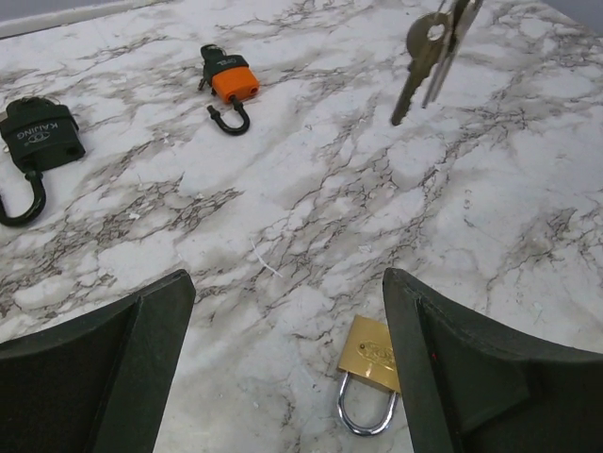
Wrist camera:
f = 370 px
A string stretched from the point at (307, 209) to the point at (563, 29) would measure 48.3 centimetres.
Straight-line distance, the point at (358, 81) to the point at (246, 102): 13.1 centimetres.
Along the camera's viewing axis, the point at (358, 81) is 41.8 centimetres out.
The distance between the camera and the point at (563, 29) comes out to 51.0 centimetres.
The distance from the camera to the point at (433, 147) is 37.1 centimetres.
